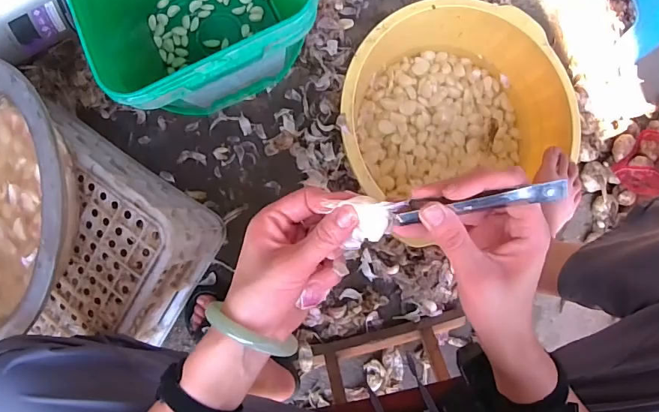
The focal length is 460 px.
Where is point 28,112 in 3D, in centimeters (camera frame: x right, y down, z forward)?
(-32.7, -9.8, 41.7)

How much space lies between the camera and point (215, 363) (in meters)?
0.305

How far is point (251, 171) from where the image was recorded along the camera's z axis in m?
0.825

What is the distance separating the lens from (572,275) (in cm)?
47.5

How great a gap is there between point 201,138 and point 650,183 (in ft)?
2.777

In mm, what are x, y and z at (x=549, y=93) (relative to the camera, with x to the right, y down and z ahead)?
(365, -182, 687)

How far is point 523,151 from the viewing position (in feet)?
2.584

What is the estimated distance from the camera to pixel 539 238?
10.44 inches

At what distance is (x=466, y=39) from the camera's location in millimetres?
729

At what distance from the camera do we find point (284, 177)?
82.2 cm

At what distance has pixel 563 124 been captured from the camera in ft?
2.197

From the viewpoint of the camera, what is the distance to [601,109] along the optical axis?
835 mm

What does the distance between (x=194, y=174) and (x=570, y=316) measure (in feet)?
2.607

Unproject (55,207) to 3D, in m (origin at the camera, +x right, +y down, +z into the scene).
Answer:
(-0.281, 0.004, 0.413)

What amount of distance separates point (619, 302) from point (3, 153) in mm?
749
